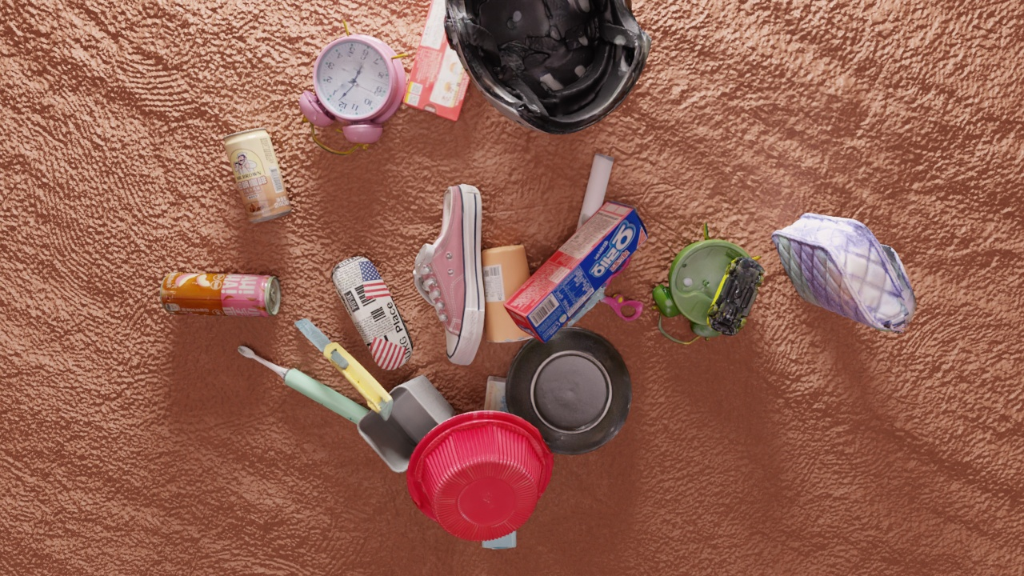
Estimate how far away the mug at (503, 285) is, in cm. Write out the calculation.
Edges: (505, 245), (509, 342)
True size ≈ 13.1 cm
Size in pixels = √((509 − 505)² + (342 − 245)²) = 97 px
Focal length ≈ 730 px
Distance = focal length × true size ÷ size in pixels = 730 × 13.1 ÷ 97 = 98.6 cm
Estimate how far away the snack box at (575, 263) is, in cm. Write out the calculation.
Edges: (519, 328), (636, 211)
True size ≈ 21.4 cm
Size in pixels = √((636 − 519)² + (328 − 211)²) = 165 px
Distance = focal length × true size ÷ size in pixels = 730 × 21.4 ÷ 165 = 94.7 cm
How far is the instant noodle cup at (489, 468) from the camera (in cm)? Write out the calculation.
Edges: (407, 474), (551, 474)
True size ≈ 18.5 cm
Size in pixels = 551 − 407 = 144 px
Distance = focal length × true size ÷ size in pixels = 730 × 18.5 ÷ 144 = 93.8 cm
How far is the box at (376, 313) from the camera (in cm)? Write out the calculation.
Edges: (346, 259), (401, 366)
True size ≈ 16.3 cm
Size in pixels = √((401 − 346)² + (366 − 259)²) = 120 px
Distance = focal length × true size ÷ size in pixels = 730 × 16.3 ÷ 120 = 99.2 cm
